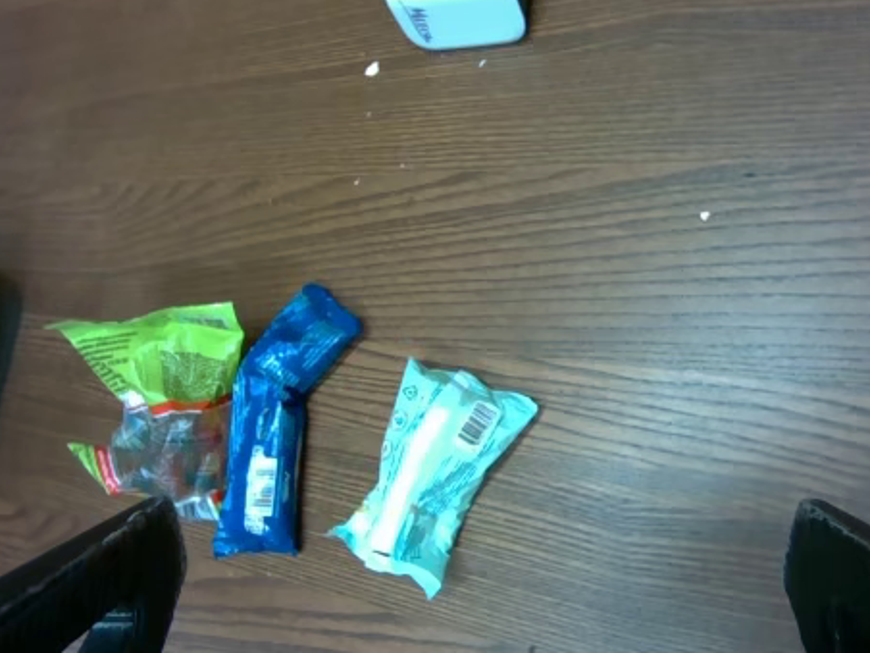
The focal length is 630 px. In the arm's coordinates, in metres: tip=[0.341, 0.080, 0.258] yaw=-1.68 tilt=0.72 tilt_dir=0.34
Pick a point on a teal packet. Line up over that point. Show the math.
Teal packet: at (459, 420)
Going straight down, the gripper lands at: (657, 463)
Offset right in the image ≈ -0.104 m
Offset up in the image ≈ 0.022 m
Image right, in the arm's axes = (cos(yaw), sin(yaw)) = (cos(-1.68), sin(-1.68)) = (-0.109, -0.994)
Image up, in the arm's axes = (-sin(yaw), cos(yaw)) = (0.994, -0.109)
Move = offset right · image right + offset up · image up = -0.104 · (-0.109, -0.994) + 0.022 · (0.994, -0.109) = (0.033, 0.101) m
Goal = tip + move = (0.341, 0.080) + (0.033, 0.101) = (0.374, 0.181) m
Distance to move = √(0.033² + 0.101²) = 0.106 m
Lined up already (within 0.02 m)? 0.106 ≥ 0.02, so no
